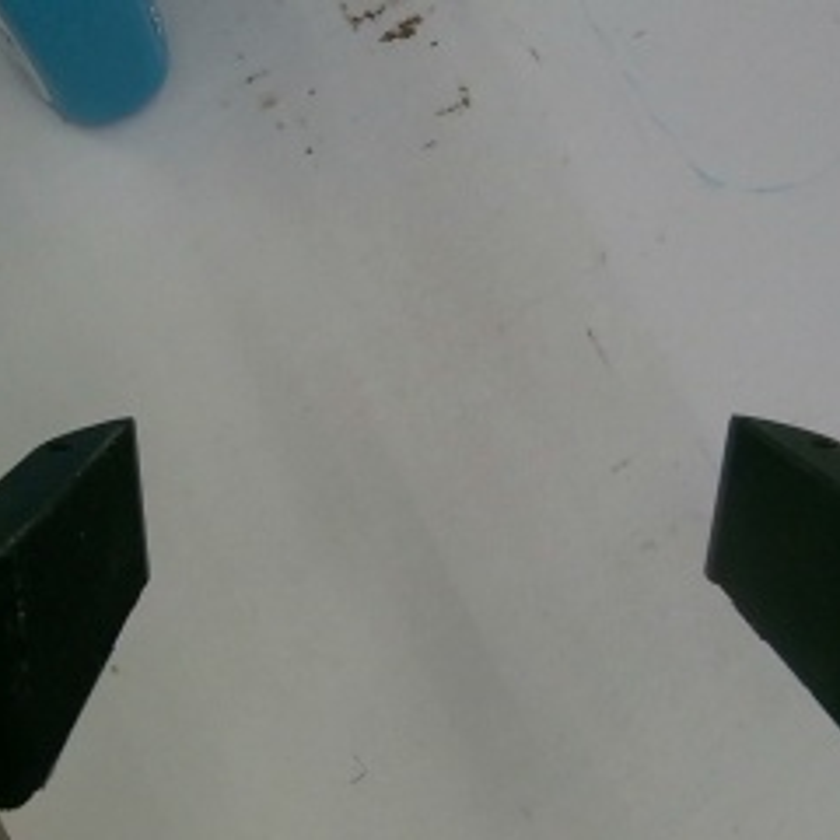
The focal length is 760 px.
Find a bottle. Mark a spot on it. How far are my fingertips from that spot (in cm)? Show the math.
Where the fingertips would meet: at (419, 463), depth ~ 11.2 cm
Bottle: at (82, 54), depth ~ 21.8 cm
Forward = object depth - fingertip depth = 21.8 - 11.2 = 10.6 cm
Right of the fingertips ~ -8.9 cm
Down from the fingertips ~ -11.2 cm
Total distance = sqrt(forward**2 + right**2 + down**2) = sqrt(10.6**2 + (-8.9)**2 + (-11.2)**2) = 17.8 cm
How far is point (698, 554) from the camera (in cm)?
24.7
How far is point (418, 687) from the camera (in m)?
0.24
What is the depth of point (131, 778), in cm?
23.1
